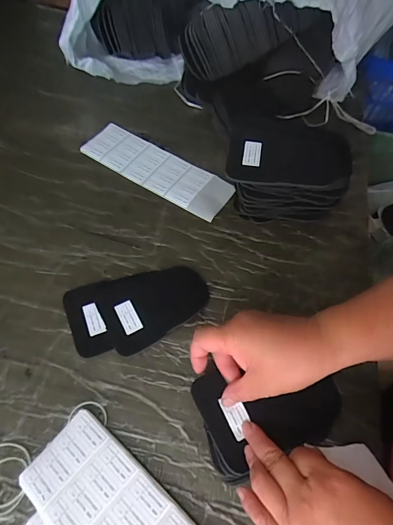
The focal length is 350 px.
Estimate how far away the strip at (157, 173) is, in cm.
56.5
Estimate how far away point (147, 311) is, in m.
0.442
